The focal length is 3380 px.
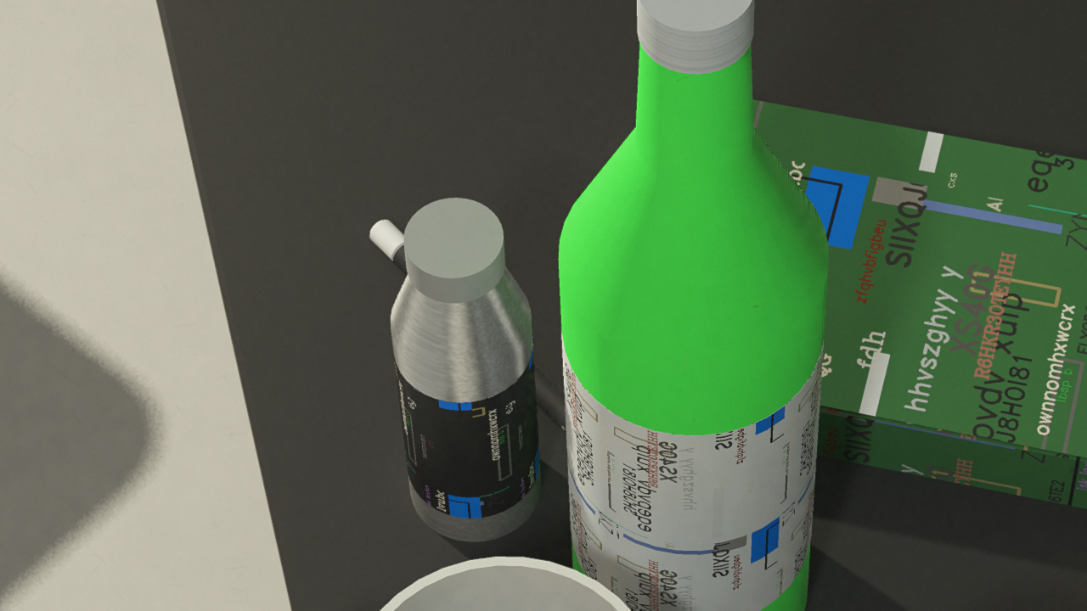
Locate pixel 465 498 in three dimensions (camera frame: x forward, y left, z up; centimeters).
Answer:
(109.2, 2.5, -6.2)

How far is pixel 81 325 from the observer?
2254 millimetres

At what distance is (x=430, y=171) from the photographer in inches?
47.39

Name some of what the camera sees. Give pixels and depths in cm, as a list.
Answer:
- bottle (465, 375): 103.5 cm

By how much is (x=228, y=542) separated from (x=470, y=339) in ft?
3.769

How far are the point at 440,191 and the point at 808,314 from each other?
0.939 ft

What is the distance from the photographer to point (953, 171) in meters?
1.160

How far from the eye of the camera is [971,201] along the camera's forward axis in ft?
3.783

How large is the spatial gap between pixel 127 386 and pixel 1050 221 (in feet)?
3.835

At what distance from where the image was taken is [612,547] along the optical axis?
1.025 metres

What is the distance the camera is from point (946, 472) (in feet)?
3.668

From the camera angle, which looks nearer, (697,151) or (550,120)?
(697,151)

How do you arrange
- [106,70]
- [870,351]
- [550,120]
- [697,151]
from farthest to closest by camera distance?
[106,70]
[550,120]
[870,351]
[697,151]

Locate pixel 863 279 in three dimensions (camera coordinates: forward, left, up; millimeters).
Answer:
(1135, -107, 9)

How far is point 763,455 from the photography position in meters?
0.976

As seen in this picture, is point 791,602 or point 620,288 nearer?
point 620,288

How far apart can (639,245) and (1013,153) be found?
11.31 inches

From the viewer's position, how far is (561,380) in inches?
45.29
